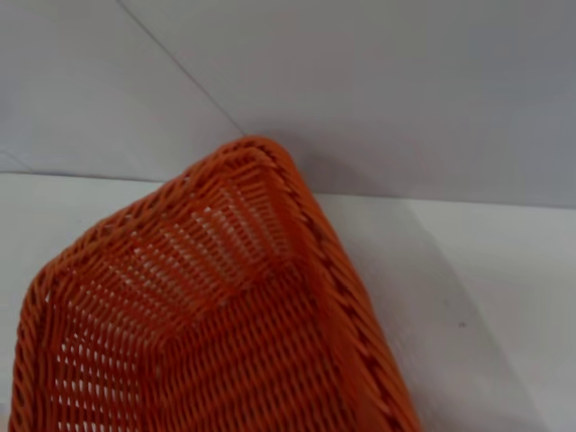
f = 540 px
Question: Give me the range from the camera to the basket at (206, 314). Roughly is fine. Reply in plain English.
Answer: The distance from the camera to the basket at (206, 314) is 411 mm.

Question: How much distance lies between the spot at pixel (31, 300) and the spot at pixel (282, 311), point to point? Roughly is fine. Reply in plain English.
Answer: The vector from the spot at pixel (31, 300) to the spot at pixel (282, 311) has a length of 165 mm.

